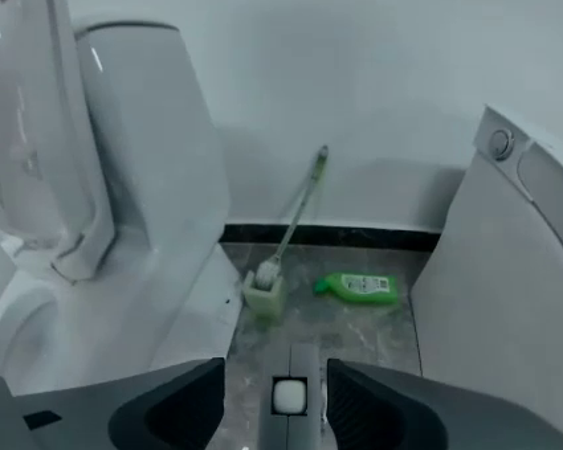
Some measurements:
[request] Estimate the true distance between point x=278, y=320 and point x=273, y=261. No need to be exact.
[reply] around 160 millimetres
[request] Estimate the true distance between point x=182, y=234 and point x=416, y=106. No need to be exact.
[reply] around 509 millimetres
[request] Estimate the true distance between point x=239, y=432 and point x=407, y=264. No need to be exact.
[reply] around 653 millimetres
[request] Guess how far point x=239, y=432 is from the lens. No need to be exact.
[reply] around 287 millimetres
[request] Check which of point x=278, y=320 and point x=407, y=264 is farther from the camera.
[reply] point x=407, y=264
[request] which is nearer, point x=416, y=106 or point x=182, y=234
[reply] point x=182, y=234
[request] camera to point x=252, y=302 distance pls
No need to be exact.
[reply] around 461 millimetres
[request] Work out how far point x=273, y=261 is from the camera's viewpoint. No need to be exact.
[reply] around 464 millimetres
